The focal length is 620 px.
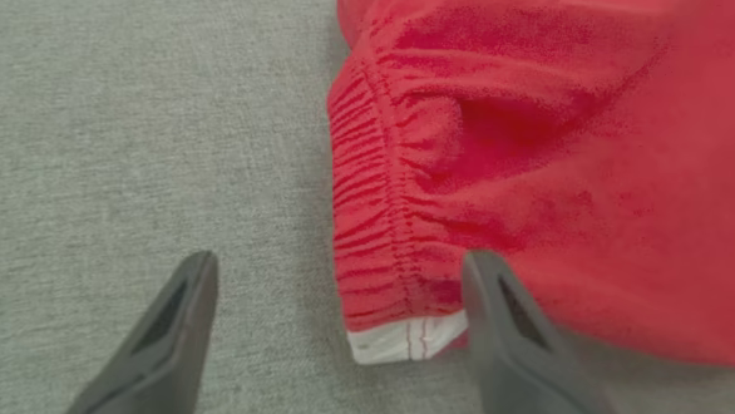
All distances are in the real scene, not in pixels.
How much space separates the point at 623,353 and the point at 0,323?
168 millimetres

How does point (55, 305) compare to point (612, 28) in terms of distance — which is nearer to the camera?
point (55, 305)

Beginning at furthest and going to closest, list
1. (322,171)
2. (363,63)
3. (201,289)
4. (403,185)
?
(322,171) > (363,63) > (403,185) > (201,289)

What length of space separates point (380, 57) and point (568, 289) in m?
0.08

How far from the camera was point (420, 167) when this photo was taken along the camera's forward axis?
0.15m

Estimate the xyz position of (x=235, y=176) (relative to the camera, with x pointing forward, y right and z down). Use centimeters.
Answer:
(18.9, -4.1, -0.9)

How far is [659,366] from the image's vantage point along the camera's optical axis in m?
0.17

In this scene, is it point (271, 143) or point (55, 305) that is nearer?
point (55, 305)

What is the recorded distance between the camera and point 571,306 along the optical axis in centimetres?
15.3

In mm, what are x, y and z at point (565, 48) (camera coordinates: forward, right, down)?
(185, 58, -46)

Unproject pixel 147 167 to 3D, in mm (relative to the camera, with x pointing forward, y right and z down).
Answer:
(187, -68, -12)

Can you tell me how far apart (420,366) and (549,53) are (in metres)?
0.10

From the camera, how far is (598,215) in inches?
7.07

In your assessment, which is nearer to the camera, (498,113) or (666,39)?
(498,113)

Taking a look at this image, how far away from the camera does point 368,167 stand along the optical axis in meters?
0.15

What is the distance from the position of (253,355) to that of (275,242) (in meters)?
0.04

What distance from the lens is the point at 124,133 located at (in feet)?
0.64

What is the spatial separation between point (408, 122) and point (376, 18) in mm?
44

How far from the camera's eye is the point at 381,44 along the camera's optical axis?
0.17 m

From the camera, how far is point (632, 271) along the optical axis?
0.18 meters

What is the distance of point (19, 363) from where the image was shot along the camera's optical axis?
14.2cm

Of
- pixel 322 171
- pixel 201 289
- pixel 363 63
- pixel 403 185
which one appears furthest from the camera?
pixel 322 171

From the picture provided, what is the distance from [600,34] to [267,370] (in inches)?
5.39
